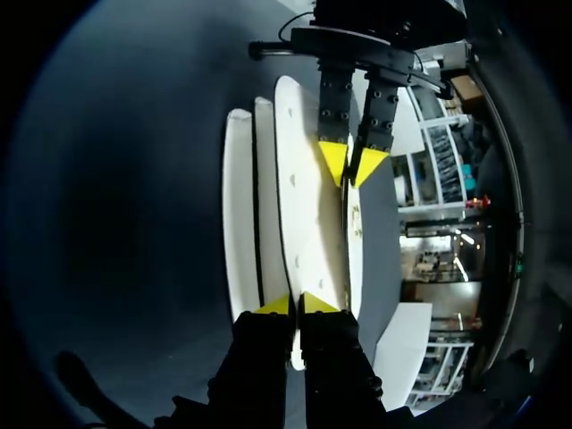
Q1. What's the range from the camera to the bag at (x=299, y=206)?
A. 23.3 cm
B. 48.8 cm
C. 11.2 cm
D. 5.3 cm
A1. C. 11.2 cm

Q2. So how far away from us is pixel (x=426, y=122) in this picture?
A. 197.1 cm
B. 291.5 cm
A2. A. 197.1 cm

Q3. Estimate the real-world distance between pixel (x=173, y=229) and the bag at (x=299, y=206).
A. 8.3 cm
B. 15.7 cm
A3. A. 8.3 cm

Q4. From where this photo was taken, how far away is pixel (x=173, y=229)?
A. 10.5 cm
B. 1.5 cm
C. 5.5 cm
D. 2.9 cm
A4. A. 10.5 cm

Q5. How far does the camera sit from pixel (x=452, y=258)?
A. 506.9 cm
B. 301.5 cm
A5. B. 301.5 cm

